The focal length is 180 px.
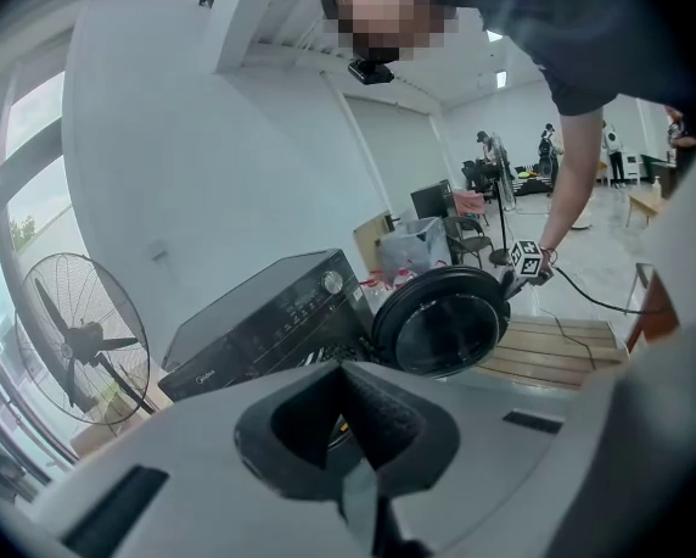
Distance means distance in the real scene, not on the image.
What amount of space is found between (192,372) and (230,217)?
990 mm

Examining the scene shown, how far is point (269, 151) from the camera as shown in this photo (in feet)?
3.571

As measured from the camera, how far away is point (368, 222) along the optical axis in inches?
68.96

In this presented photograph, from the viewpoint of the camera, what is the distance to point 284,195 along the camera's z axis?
1196mm

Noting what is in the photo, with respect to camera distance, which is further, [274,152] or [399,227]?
[399,227]

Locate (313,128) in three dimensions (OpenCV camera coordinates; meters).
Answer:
(-0.286, -1.324, 1.309)

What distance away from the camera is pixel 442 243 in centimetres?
169.9

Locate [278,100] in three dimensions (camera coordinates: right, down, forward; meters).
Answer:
(-0.552, -1.468, 1.061)

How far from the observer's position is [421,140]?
3023mm

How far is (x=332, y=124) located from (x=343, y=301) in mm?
1813

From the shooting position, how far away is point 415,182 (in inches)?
108.13

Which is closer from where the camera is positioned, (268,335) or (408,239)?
(268,335)

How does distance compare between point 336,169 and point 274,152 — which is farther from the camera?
point 336,169

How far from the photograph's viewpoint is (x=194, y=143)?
747 millimetres

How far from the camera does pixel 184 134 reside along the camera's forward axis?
0.691m

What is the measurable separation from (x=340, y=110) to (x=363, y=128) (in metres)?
0.525

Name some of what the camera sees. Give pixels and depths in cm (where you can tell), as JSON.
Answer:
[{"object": "standing fan", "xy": [82, 338]}, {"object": "machine", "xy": [267, 319], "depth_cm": 38.8}]

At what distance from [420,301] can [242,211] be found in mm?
1128
